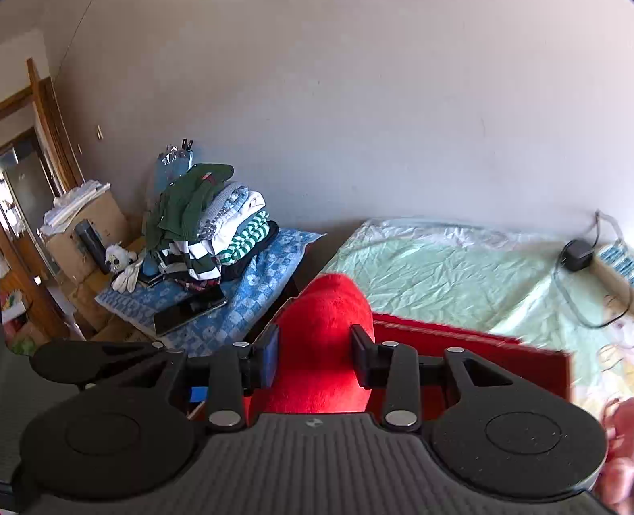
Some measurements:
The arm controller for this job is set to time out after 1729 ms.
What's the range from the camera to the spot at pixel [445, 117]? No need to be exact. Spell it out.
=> forty-six centimetres
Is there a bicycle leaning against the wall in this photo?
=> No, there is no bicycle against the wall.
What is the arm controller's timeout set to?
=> 1729 ms
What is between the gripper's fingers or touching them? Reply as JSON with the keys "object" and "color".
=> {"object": "soft-looking rounded item", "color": "red"}
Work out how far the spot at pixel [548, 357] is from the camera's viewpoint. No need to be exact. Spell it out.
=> eighteen centimetres
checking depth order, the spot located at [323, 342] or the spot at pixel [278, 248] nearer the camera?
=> the spot located at [323, 342]
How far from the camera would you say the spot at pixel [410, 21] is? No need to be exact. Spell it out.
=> thirty-eight centimetres
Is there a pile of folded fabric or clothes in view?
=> Yes, a pile of folded fabric is on the left side.
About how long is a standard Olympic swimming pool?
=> 50 metres
